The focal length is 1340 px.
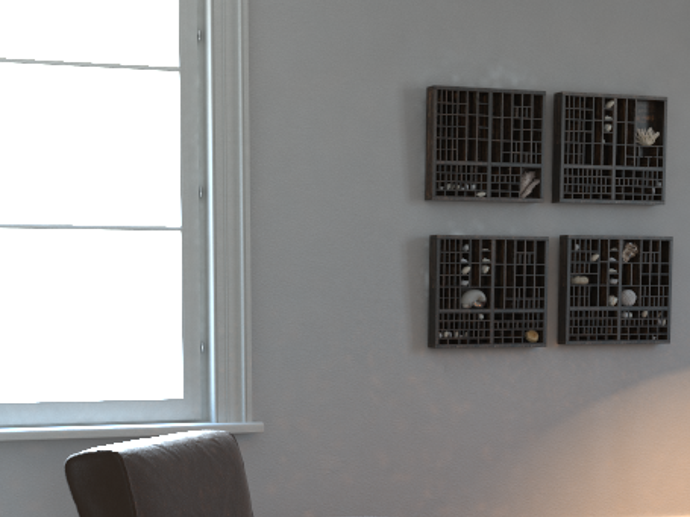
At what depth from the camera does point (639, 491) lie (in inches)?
212

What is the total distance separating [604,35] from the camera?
5.42 metres

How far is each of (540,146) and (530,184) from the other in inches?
5.8

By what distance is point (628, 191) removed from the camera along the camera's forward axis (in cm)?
539

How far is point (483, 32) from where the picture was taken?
5.20 metres

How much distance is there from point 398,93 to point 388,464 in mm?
1360

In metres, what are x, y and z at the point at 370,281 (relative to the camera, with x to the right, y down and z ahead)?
(0.09, 0.08, 4.95)

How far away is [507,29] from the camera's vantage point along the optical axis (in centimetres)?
525

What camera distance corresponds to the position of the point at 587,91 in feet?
17.6

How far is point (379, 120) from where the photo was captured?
5005 millimetres

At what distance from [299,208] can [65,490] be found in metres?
1.30

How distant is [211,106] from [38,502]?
1493mm

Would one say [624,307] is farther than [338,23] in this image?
Yes

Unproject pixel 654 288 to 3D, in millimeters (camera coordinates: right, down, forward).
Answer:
(1184, 124, 5401)

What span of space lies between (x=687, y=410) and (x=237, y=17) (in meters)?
2.36

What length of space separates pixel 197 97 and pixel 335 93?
0.51m

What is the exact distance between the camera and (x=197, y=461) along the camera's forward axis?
3.65 meters

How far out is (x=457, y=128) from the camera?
16.6ft

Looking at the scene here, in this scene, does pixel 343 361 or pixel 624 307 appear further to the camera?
pixel 624 307

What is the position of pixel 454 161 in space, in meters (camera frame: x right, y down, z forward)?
(0.39, -0.35, 5.05)
